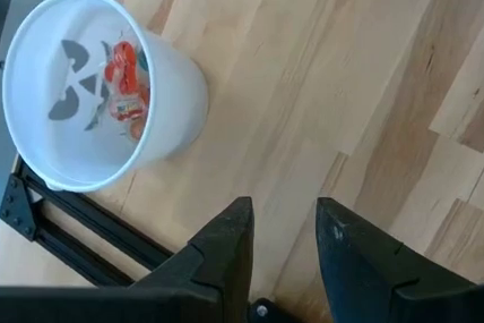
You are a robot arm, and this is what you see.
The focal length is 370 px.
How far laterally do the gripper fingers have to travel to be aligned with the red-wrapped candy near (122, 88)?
5.0 inches to the left
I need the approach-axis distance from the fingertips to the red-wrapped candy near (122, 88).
Around 9.0 inches
